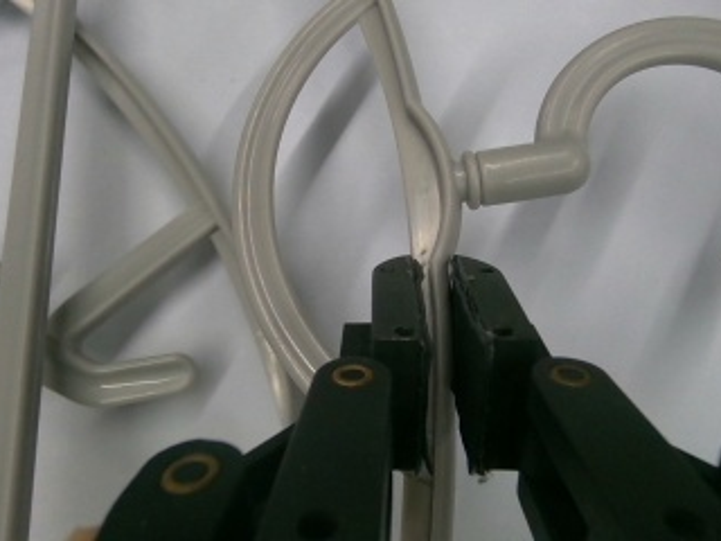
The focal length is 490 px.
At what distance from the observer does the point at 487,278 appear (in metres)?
0.09

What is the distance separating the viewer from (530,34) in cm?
15.5

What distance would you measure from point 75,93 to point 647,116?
17.8 centimetres

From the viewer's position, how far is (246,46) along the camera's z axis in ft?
0.51

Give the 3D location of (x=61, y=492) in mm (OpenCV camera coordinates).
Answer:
(-78, 58, 131)

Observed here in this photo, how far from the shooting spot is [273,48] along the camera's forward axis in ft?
0.51

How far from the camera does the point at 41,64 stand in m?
0.12

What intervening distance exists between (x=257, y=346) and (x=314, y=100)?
0.251 ft

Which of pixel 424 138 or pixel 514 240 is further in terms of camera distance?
pixel 514 240

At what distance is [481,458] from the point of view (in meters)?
0.08

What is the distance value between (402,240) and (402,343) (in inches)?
2.78

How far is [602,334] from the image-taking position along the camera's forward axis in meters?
0.14

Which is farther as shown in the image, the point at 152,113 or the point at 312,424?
the point at 152,113

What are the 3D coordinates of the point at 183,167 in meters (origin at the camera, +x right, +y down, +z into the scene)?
(-0.049, -0.028, 0.137)

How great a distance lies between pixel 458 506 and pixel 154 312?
9.7cm

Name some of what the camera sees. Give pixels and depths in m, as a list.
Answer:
- hook (697, 43): 0.092 m

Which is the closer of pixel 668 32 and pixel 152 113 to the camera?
pixel 668 32

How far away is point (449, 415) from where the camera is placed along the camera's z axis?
9.0cm
